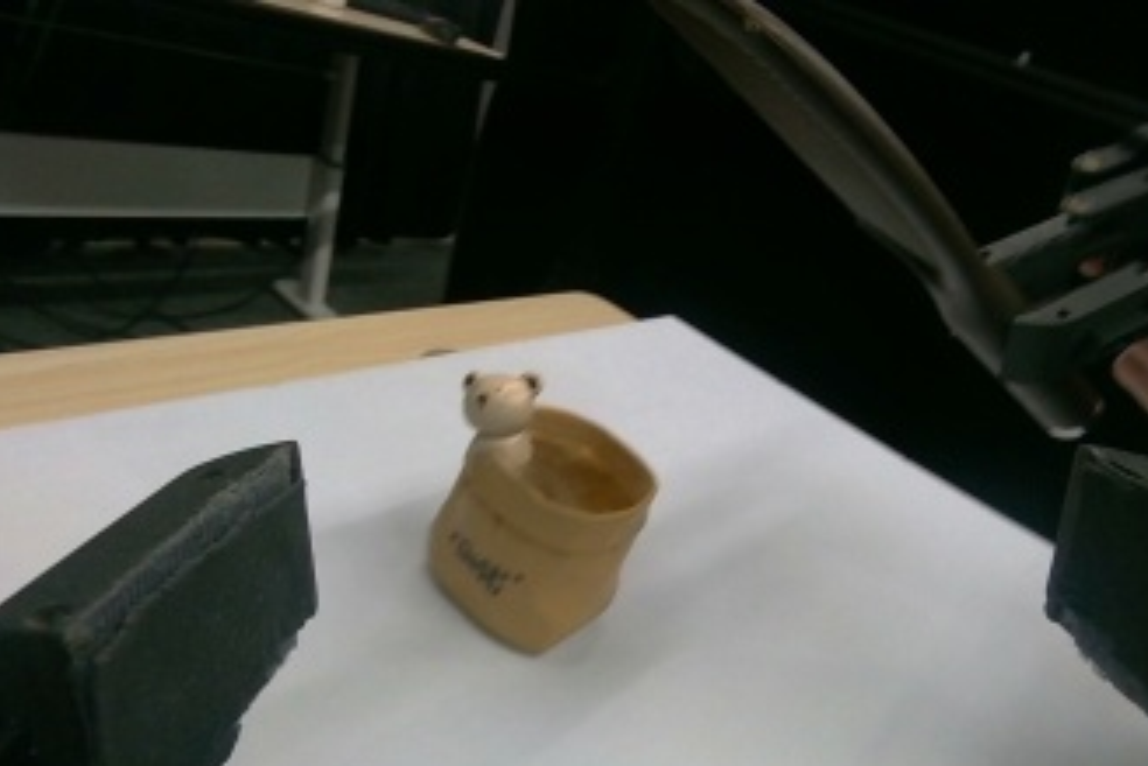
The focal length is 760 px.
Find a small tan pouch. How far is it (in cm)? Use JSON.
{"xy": [537, 526], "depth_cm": 28.5}
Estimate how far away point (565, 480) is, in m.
0.345
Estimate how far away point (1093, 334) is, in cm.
19.5
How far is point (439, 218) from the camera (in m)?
2.463
